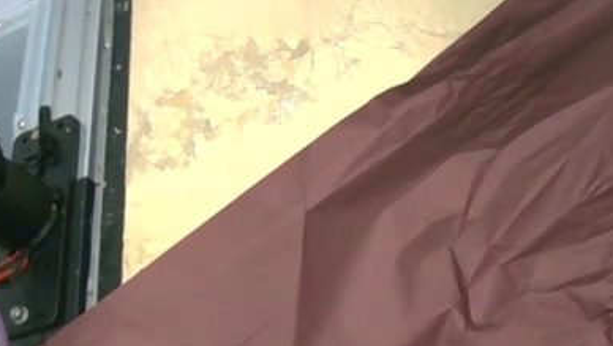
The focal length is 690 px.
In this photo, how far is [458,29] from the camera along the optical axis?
0.490 m

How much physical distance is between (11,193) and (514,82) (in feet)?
1.206

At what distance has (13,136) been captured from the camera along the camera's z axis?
648 millimetres

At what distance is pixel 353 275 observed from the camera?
1.388 feet

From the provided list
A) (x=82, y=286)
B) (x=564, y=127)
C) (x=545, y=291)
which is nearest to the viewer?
(x=545, y=291)

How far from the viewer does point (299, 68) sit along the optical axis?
0.539 meters

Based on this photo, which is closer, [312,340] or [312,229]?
[312,340]

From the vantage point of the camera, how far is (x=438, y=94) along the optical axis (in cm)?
45.8

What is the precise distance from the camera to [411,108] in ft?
1.509

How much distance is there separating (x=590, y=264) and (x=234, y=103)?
301 mm

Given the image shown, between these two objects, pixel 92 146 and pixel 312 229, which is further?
pixel 92 146

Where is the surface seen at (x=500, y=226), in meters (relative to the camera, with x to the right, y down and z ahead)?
(0.112, 0.031, 0.393)

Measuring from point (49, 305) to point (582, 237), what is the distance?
37.7 cm

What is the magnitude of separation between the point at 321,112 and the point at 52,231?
236 millimetres

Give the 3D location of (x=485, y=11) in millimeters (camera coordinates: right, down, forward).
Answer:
(125, -112, 488)

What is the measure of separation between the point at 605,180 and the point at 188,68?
35.8 centimetres

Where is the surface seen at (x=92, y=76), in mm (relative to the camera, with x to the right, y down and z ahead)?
(-196, -87, 641)

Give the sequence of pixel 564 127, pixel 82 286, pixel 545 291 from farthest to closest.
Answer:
pixel 82 286 > pixel 564 127 > pixel 545 291

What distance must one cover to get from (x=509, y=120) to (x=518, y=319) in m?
0.126

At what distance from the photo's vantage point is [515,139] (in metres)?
0.409

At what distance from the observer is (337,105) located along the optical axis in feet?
1.657

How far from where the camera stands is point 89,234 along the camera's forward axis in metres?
0.549

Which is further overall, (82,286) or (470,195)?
(82,286)
